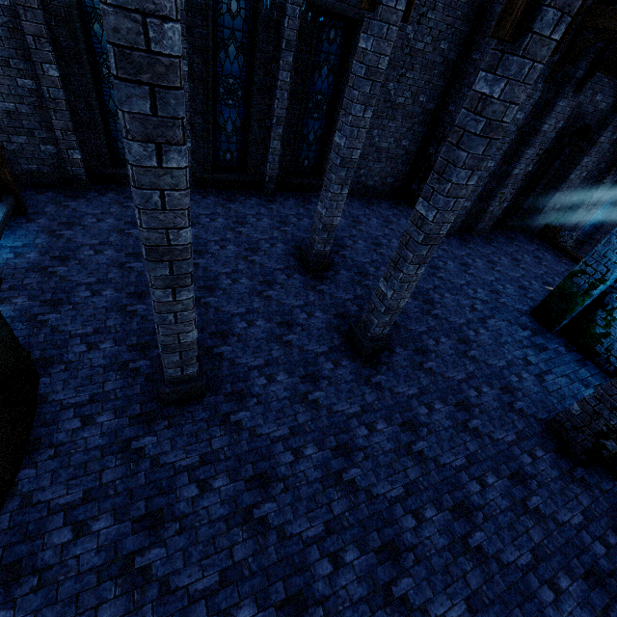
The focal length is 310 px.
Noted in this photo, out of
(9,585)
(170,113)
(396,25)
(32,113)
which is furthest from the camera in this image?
(32,113)

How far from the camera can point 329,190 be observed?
7.34m

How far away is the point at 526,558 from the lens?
4781 mm

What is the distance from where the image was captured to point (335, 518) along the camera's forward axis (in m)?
4.61

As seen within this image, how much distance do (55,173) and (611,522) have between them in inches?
602

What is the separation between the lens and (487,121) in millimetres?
3852

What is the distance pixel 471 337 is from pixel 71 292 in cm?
966

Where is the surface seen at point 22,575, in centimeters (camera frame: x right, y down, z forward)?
(-327, 305, 353)

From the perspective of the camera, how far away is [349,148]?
668cm

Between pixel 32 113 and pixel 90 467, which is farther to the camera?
pixel 32 113

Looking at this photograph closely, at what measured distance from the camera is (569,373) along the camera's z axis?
8.21 m

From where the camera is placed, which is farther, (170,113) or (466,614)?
(466,614)

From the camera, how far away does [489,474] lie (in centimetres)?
564

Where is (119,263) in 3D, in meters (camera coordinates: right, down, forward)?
(-4.57, -1.08, 7.44)

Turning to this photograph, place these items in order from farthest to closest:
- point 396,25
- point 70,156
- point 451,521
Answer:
point 70,156
point 396,25
point 451,521

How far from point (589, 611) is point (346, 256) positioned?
859 centimetres

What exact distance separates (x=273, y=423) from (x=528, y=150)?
1269 centimetres

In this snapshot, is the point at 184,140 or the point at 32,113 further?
the point at 32,113

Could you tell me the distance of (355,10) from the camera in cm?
896

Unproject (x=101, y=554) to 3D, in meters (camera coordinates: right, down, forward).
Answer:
(-2.54, 3.02, 3.79)

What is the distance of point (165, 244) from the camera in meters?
3.27

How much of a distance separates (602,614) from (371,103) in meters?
9.22

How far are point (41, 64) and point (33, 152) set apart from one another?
225 cm
